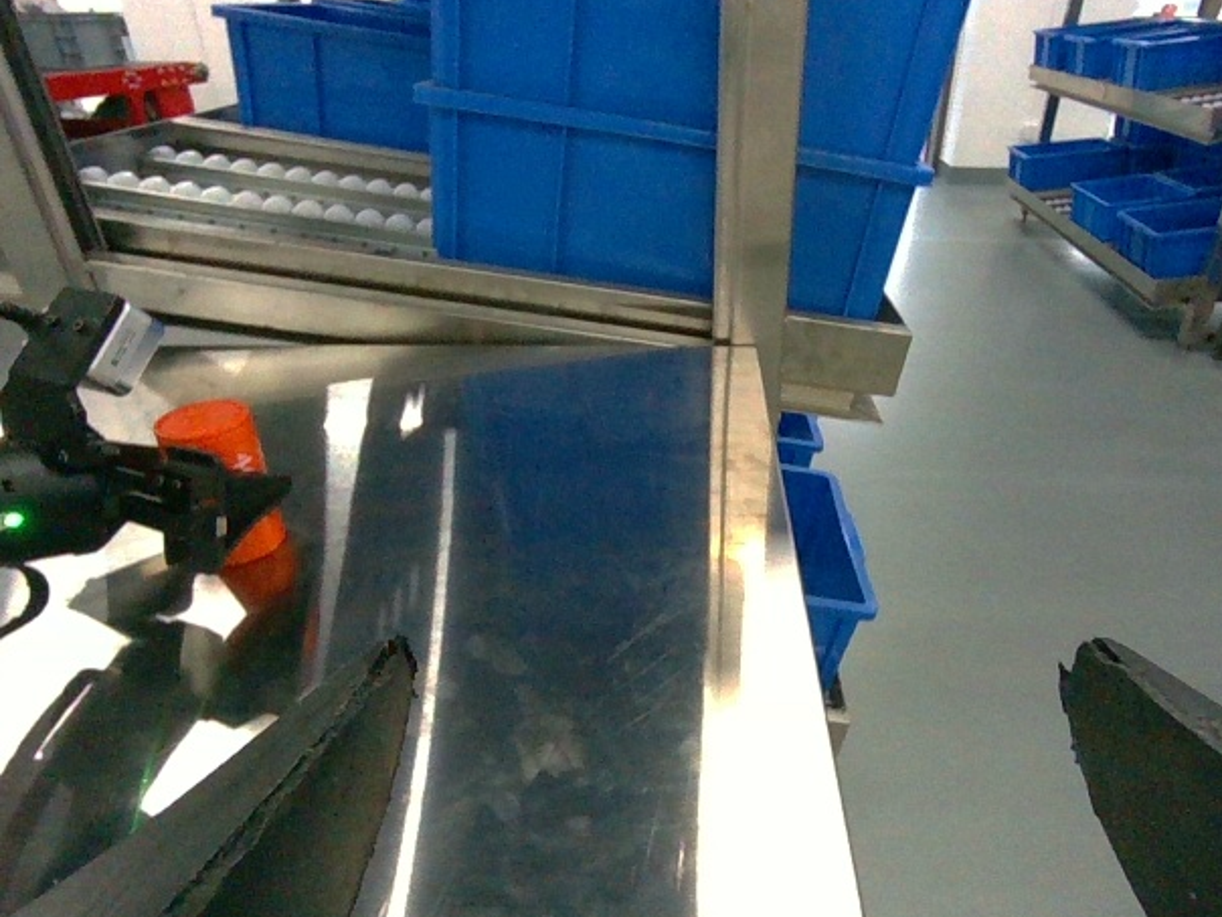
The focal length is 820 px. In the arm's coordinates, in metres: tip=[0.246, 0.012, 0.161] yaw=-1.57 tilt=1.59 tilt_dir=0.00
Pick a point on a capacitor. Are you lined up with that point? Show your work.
Capacitor: at (207, 434)
Spot straight below the gripper: below the image
Gap right in the image ~ -0.248 m
Gap up in the image ~ 0.295 m
Image right, in the arm's axes = (cos(yaw), sin(yaw)) = (cos(-1.57), sin(-1.57)) = (0.001, -1.000)
Image up, in the arm's axes = (-sin(yaw), cos(yaw)) = (1.000, 0.001)
Move = gap right * image right + gap up * image up = -0.248 * (0.001, -1.000) + 0.295 * (1.000, 0.001) = (0.295, 0.248) m
Target = tip + move = (0.246, 0.012) + (0.295, 0.248) = (0.541, 0.260) m
Distance to move = sqrt(0.295**2 + 0.248**2) = 0.385 m
Lined up (within 0.02 m)? 0.385 >= 0.02, so no
